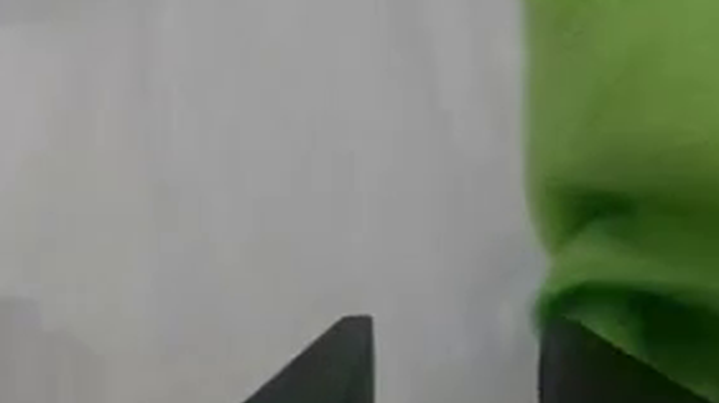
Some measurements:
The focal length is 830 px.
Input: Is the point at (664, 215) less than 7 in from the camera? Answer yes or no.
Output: Yes
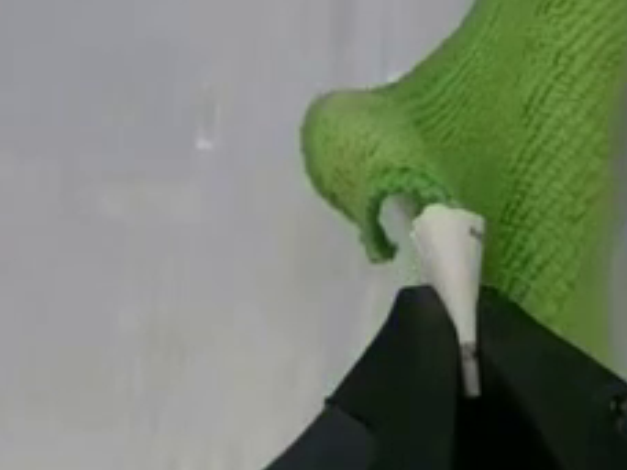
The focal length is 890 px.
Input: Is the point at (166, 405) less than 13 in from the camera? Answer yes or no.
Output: No
